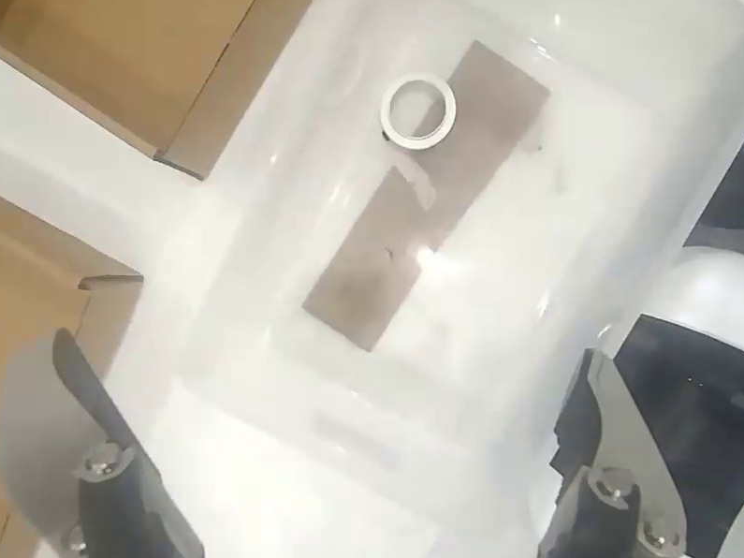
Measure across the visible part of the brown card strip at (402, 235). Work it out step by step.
Physical size ≈ 21.3 cm
Edge pixels: (340, 331), (513, 67)
Size in the image = √((513 - 340)² + (331 - 67)²) = 316 px
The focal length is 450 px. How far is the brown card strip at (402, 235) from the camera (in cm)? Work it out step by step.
Distance = focal length × physical size / size in the image = 450 × 21.3 / 316 = 30.3 cm
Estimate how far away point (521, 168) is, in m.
0.300
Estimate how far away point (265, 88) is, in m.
0.307
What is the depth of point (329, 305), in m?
0.322
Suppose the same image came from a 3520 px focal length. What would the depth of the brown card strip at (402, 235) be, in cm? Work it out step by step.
Distance = focal length × physical size / size in the image = 3520 × 21.3 / 316 = 237.3 cm
